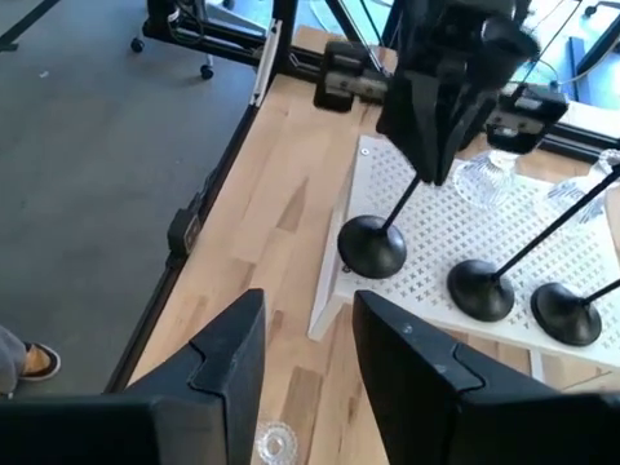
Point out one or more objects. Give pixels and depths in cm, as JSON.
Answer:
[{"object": "black candle stick holder", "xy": [372, 246], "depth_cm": 41.1}]

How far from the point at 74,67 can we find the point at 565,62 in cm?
288.9

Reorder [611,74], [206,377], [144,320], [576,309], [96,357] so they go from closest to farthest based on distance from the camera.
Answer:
[206,377] → [576,309] → [144,320] → [96,357] → [611,74]

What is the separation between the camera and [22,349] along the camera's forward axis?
1.08 metres

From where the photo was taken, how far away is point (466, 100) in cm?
29.2

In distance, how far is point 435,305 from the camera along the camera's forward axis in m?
0.44

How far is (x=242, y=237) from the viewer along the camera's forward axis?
617mm

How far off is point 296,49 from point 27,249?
1215mm

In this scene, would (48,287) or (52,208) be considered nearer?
(48,287)

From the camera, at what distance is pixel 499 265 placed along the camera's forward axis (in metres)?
0.48

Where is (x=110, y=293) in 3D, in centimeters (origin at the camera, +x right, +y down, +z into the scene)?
(-69.1, 21.2, 139.5)

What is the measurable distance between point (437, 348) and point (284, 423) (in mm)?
465

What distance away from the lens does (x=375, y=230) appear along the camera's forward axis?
0.42 m

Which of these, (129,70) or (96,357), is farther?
(129,70)

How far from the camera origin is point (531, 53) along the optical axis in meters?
0.22

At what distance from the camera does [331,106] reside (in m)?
0.35

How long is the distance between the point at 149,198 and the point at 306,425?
1.35 m

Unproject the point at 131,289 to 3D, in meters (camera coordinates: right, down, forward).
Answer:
(-0.627, 0.201, 1.417)
